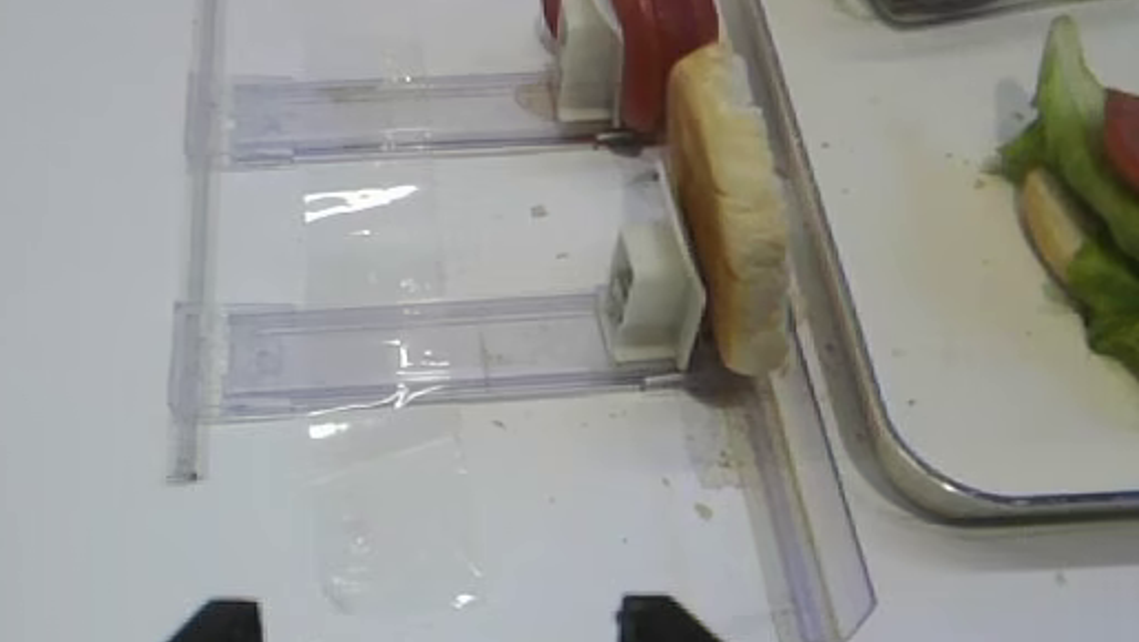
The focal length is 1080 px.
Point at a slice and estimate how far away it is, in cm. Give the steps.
Location: (724, 162)
Endpoints: (692, 54), (776, 369)
Apparent span = √((776 − 692)² + (369 − 54)²) = 326 px
True span ≈ 8.6 cm
Depth = focal length × true span / apparent span = 1080 × 8.6 / 326 = 28.5 cm
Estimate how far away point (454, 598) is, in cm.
29.5
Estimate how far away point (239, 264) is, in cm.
35.3
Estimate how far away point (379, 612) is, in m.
0.29
